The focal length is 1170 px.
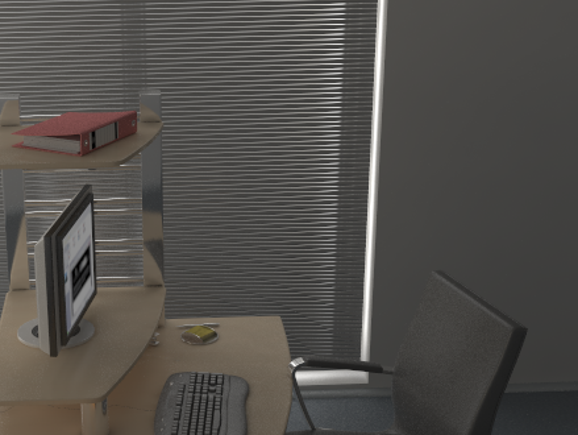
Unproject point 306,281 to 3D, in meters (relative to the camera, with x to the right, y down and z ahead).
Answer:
(0.07, 0.28, 5.12)

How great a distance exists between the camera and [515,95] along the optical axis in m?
4.92

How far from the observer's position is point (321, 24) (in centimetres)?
478

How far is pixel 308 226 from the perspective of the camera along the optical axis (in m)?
5.04

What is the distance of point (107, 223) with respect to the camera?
491cm

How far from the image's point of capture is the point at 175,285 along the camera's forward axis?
16.6 ft

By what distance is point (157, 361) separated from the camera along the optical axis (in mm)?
3823

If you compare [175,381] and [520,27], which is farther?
[520,27]

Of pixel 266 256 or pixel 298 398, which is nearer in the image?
pixel 298 398

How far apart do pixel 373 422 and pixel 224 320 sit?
115 centimetres

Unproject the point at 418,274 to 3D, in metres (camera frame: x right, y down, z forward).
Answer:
(0.55, 0.25, 5.11)

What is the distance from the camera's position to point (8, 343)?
3552 millimetres

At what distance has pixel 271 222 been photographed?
16.5ft

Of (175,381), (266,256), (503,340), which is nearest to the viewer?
(503,340)

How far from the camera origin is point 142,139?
3639 millimetres

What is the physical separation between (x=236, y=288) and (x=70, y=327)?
1672 millimetres

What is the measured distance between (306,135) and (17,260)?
1.48 metres

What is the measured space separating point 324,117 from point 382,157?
0.29 meters

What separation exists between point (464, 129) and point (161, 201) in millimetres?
1540

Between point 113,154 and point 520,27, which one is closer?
point 113,154

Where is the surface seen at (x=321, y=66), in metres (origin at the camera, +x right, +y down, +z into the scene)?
(0.13, -0.61, 4.83)

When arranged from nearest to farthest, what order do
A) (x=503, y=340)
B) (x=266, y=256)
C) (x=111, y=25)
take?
(x=503, y=340) → (x=111, y=25) → (x=266, y=256)

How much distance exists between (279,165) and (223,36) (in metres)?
0.60
